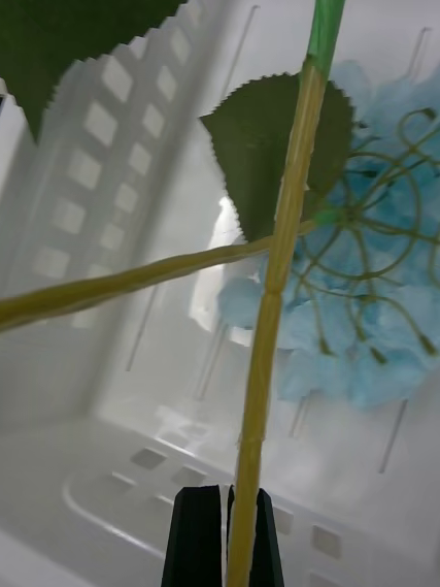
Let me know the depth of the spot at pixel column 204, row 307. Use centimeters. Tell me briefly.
Roughly 25.4 centimetres.
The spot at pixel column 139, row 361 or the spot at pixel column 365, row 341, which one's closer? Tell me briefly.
The spot at pixel column 365, row 341 is nearer the lens.
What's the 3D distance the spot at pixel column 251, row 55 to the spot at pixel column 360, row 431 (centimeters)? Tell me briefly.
It comes to 24.7 centimetres.
